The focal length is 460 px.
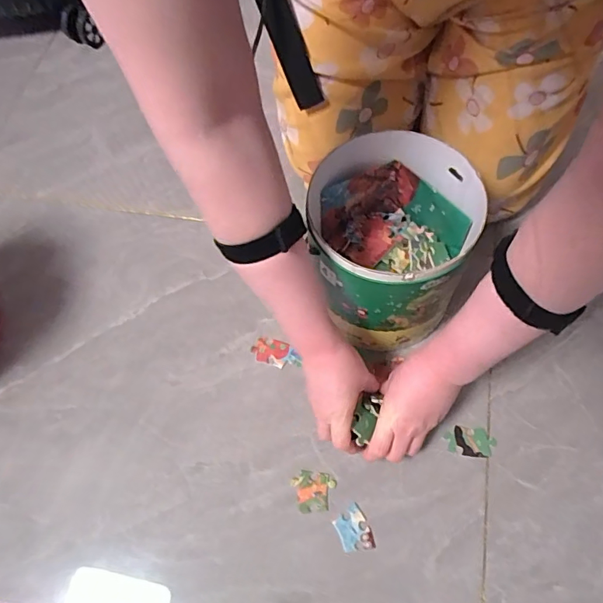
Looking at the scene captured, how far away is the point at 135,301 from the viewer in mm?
643

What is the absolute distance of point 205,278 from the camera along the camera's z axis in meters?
0.649

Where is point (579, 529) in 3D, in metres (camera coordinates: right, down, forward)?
(0.306, 0.251, 0.478)

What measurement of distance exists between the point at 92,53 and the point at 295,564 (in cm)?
92.4

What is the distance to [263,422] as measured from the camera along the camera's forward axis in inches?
21.86

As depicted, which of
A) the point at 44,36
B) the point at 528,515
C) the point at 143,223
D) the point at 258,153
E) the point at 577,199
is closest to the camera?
the point at 577,199

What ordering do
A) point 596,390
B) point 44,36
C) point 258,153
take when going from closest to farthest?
1. point 258,153
2. point 596,390
3. point 44,36

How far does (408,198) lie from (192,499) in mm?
439

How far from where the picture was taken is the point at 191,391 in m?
0.581

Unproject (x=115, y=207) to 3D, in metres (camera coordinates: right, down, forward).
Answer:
(-0.281, -0.139, 0.723)

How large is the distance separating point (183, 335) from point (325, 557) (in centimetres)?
32.4

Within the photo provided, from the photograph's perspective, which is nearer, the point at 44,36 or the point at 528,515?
the point at 528,515

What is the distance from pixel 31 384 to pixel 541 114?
27.25 inches

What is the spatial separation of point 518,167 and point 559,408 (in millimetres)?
296

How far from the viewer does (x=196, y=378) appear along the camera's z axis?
58.8cm

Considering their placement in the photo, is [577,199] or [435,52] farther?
[435,52]

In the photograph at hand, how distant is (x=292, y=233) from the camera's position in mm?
393

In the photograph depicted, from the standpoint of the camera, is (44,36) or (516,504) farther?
(44,36)

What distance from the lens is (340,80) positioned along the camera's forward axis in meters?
0.548

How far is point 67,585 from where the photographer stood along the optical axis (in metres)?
0.478

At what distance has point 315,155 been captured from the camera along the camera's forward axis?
23.66 inches

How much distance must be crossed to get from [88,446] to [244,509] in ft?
0.695

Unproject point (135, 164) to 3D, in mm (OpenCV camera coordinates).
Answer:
(-264, -214, 765)
